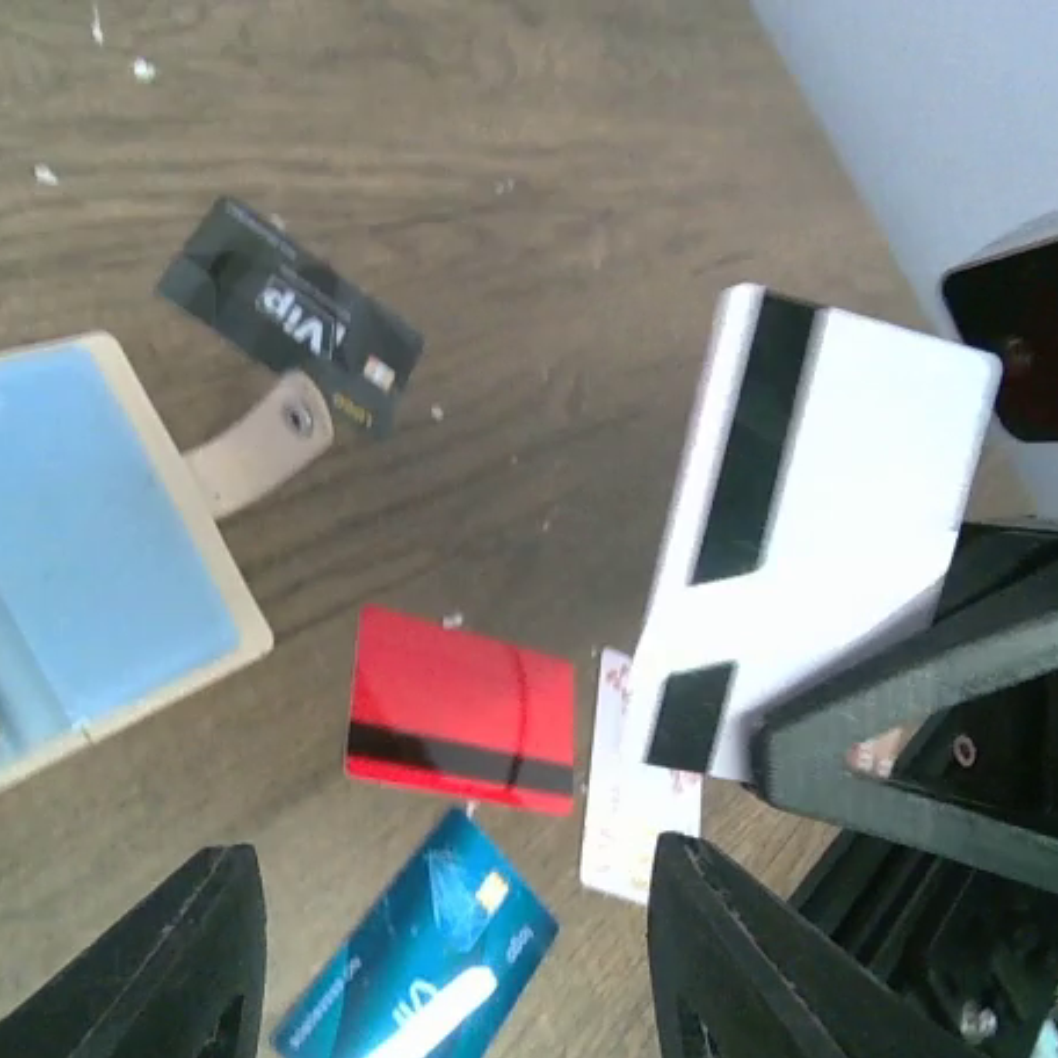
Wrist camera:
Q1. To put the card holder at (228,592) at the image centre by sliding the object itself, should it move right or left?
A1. right

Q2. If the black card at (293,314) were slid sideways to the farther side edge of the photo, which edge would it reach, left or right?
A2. right

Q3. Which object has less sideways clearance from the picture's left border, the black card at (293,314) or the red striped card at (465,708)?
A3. the black card

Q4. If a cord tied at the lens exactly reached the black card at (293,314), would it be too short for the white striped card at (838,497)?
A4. no

